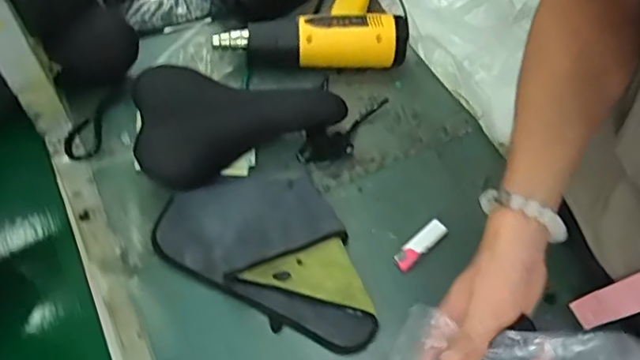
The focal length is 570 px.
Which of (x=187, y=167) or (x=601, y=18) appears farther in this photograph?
(x=187, y=167)

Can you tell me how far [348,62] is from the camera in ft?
2.602

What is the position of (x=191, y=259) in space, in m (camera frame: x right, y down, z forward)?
(-0.146, 0.090, 0.643)

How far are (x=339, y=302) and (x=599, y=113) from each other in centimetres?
33.6

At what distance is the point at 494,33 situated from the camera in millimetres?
1296

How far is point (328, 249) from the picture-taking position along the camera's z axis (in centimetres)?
65.8

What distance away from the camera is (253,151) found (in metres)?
0.731

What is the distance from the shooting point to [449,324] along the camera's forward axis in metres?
0.408

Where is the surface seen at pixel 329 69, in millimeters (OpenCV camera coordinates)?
(14, -160, 814)

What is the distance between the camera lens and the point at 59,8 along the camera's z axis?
27.32 inches

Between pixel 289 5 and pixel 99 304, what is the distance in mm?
516

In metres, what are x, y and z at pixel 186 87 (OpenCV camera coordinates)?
(-0.163, -0.113, 0.689)

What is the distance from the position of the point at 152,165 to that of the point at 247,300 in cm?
19.5

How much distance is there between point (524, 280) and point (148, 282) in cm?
41.5

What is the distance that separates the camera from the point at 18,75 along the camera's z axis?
2.119 ft

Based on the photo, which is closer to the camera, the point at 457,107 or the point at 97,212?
the point at 97,212

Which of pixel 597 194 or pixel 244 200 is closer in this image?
pixel 597 194

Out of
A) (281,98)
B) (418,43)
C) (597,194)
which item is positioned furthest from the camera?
(418,43)

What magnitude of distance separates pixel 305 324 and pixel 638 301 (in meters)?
0.332

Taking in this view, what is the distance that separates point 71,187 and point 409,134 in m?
0.438

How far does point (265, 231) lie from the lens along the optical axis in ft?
2.159

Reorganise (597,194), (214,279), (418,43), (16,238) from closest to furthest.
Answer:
(597,194)
(214,279)
(16,238)
(418,43)

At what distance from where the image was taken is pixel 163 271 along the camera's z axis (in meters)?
0.647
